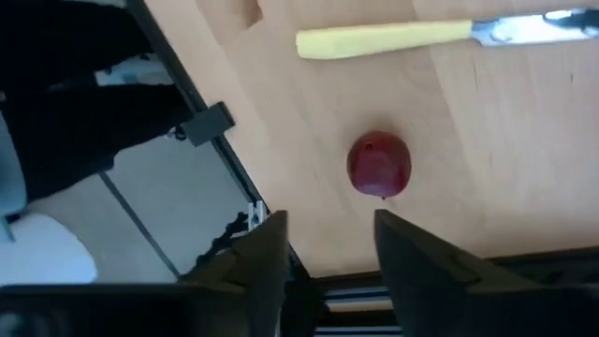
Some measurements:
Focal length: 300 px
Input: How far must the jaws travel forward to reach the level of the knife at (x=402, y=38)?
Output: Still 103 millimeters.
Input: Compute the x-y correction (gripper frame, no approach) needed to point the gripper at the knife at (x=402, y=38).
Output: Go 51 millimeters right and 66 millimeters up.
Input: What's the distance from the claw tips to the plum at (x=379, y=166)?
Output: Around 103 millimeters to the plum at (x=379, y=166).
